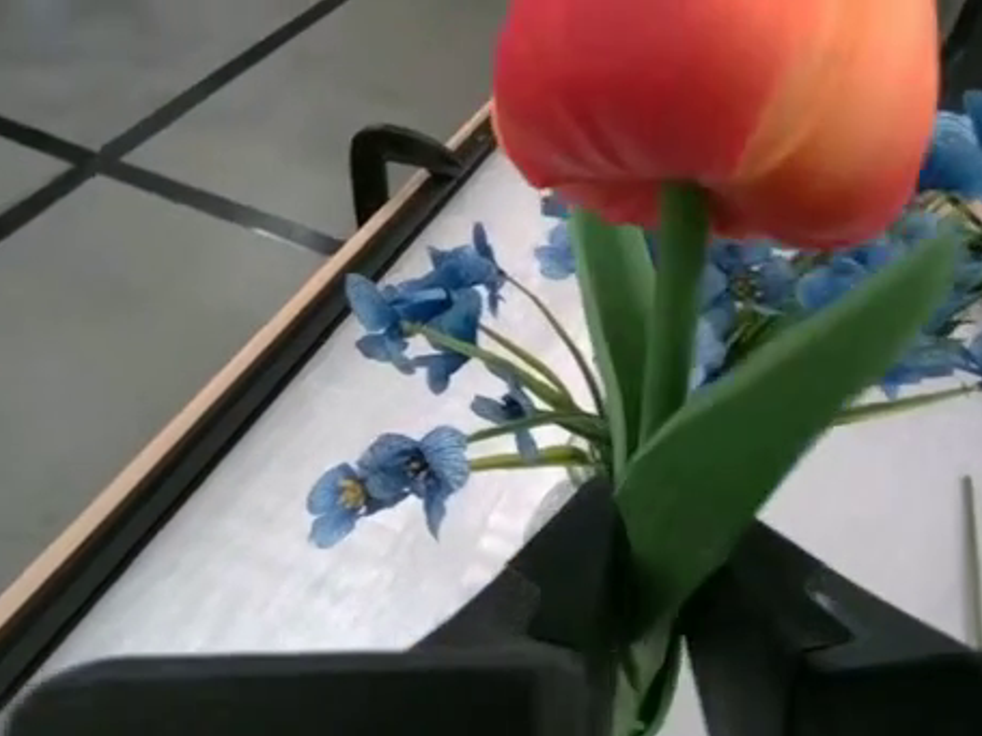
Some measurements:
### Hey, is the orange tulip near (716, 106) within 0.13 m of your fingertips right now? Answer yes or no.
yes

